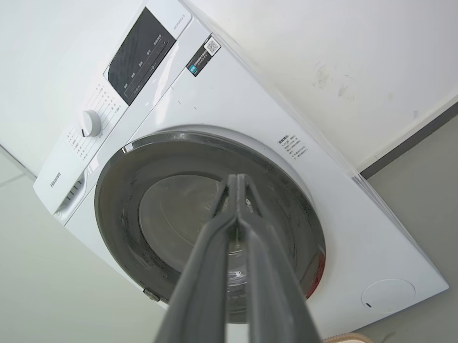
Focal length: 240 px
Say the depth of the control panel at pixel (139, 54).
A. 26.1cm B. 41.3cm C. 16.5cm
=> B
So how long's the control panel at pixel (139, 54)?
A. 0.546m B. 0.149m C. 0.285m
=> B
